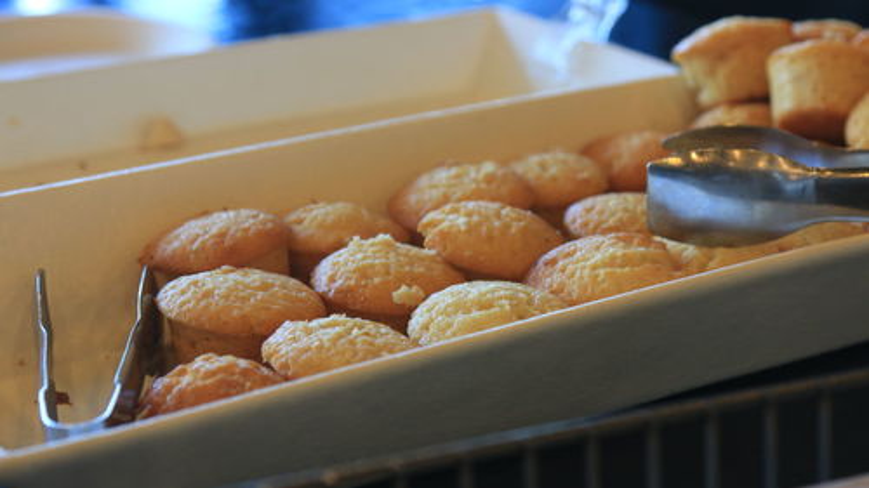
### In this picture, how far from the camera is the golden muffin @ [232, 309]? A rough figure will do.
665 mm

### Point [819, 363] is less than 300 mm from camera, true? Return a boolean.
false

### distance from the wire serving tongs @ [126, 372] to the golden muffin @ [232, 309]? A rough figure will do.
54 mm

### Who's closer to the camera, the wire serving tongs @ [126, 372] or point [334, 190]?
the wire serving tongs @ [126, 372]

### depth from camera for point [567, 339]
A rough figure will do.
606 mm

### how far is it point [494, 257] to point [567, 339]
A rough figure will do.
116 mm

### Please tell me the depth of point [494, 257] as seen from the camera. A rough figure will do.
715 mm

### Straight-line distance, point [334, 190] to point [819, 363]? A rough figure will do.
256 mm

